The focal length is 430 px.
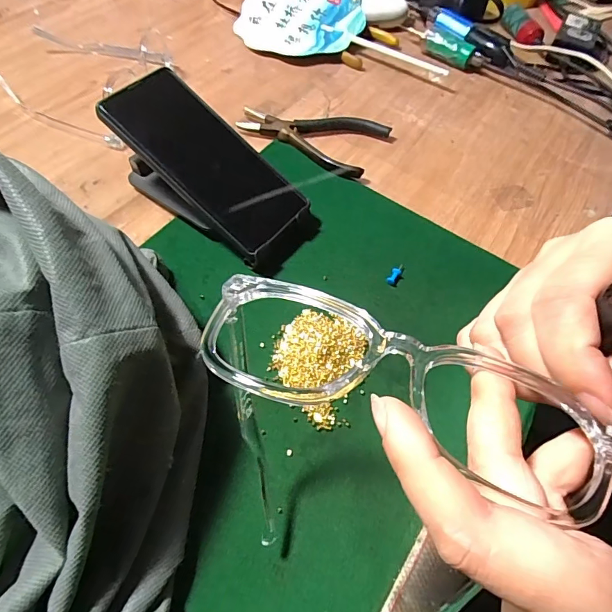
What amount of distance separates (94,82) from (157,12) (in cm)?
17.0

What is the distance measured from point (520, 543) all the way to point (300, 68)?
20.31 inches

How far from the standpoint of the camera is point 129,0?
1.808 ft

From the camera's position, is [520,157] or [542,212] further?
[520,157]

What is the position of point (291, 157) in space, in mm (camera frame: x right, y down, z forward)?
(-14, -144, 416)

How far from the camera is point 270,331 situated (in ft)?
1.03

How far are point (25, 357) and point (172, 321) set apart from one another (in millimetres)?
93

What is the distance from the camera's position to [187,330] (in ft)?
0.89

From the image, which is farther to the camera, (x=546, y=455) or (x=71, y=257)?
(x=71, y=257)

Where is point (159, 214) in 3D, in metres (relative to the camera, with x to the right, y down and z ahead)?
(-0.126, -0.078, 0.367)

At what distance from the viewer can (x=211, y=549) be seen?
0.24 meters

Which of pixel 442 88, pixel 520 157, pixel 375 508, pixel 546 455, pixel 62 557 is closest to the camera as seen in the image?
pixel 546 455

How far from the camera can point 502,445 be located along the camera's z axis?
13.0 centimetres

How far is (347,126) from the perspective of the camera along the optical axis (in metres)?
0.43

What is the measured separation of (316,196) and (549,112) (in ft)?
1.01

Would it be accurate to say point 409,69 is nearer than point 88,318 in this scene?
No

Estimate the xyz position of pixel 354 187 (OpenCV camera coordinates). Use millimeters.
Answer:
(45, -110, 395)

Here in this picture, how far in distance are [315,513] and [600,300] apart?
19.4cm

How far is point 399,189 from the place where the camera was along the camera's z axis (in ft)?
1.31

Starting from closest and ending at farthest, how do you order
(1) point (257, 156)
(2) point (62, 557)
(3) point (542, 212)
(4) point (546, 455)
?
(4) point (546, 455) < (2) point (62, 557) < (1) point (257, 156) < (3) point (542, 212)

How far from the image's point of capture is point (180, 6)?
55.9 cm

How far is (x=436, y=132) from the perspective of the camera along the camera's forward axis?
446 millimetres

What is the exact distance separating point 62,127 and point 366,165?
29.3 centimetres
